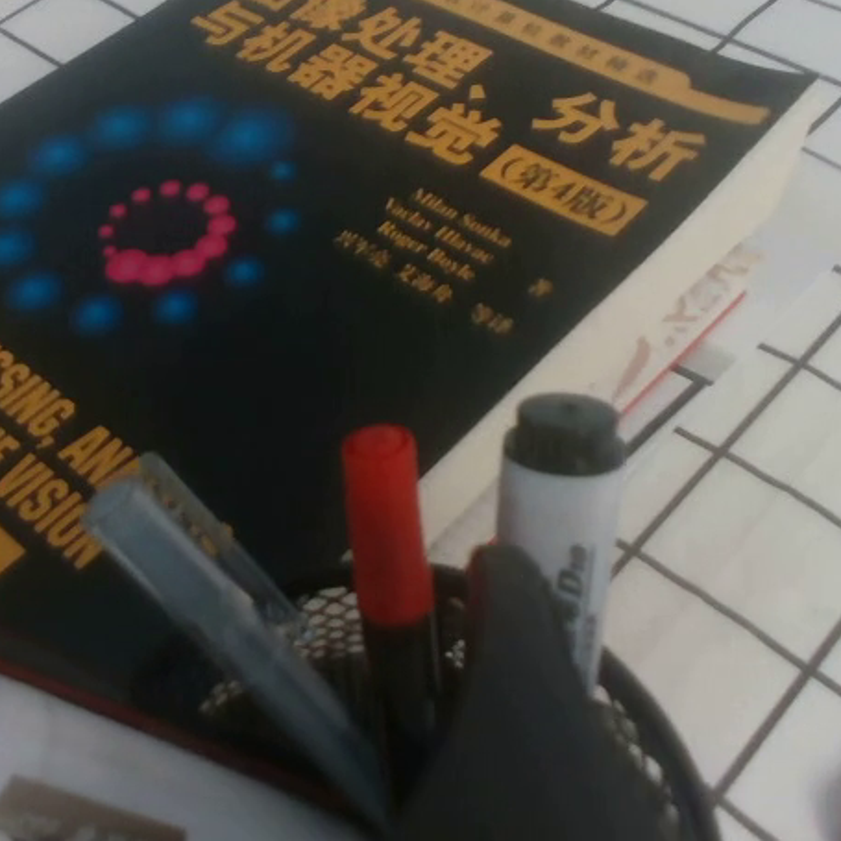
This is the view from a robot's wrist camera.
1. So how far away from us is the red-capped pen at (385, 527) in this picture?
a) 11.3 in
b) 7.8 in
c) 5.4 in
c)
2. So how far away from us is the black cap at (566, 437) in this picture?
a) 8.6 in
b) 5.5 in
b)
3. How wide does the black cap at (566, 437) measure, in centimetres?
1.3 cm
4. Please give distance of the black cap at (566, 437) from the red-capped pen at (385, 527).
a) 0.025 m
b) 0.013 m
a)
